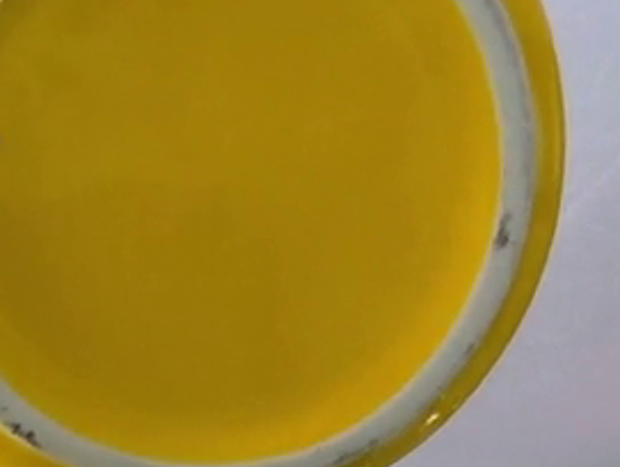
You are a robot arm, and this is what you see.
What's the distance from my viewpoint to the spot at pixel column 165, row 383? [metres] 0.099 metres.
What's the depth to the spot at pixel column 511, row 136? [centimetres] 9.9 centimetres.
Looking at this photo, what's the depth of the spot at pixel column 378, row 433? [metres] 0.101 metres.
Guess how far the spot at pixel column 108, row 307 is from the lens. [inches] 3.8 inches.
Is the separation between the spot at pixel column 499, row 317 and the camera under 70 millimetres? No.
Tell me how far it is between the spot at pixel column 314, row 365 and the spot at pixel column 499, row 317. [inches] 0.9 inches.
